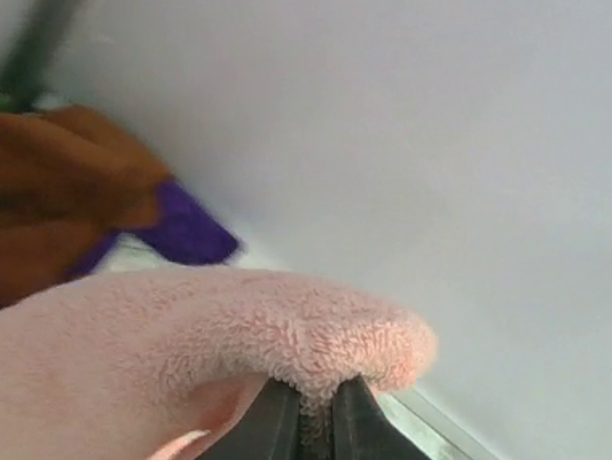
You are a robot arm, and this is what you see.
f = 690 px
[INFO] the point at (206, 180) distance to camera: 61.3 cm
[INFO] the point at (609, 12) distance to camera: 37.5 cm
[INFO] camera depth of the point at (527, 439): 71.1 cm
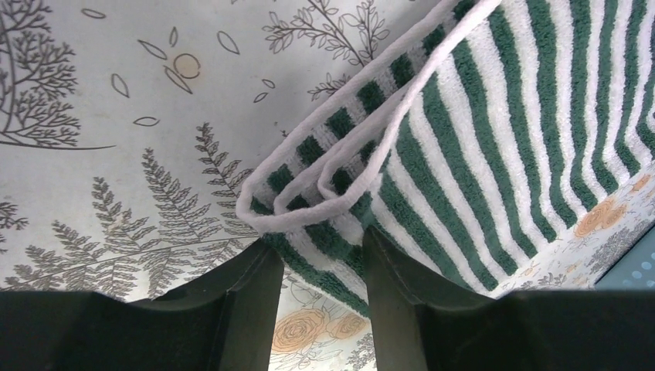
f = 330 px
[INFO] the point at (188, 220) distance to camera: 12.8 cm
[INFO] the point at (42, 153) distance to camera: 9.6 cm
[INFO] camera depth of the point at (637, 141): 20.1 cm
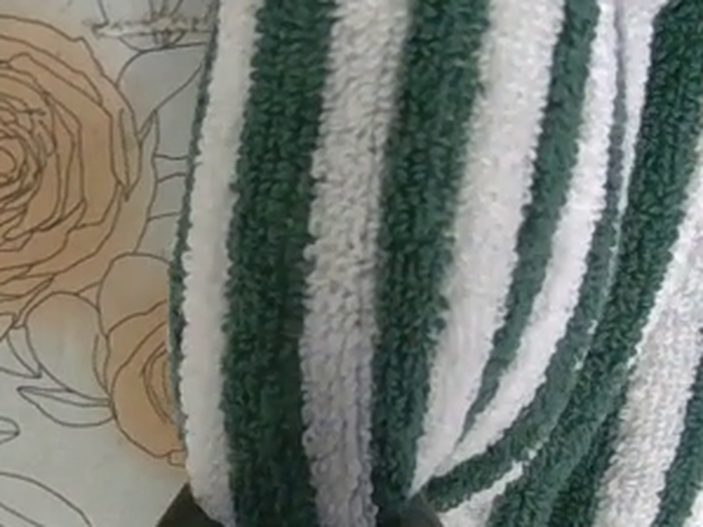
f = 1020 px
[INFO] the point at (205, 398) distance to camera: 10.7 cm
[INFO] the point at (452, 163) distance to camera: 11.3 cm
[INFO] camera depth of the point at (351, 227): 10.8 cm
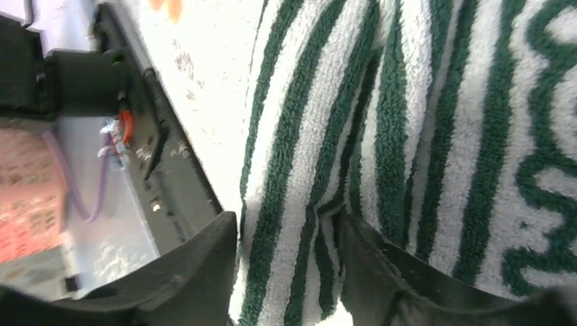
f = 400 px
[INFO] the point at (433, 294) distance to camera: 7.2 cm
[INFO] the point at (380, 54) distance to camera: 13.5 cm
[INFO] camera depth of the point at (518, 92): 11.0 cm
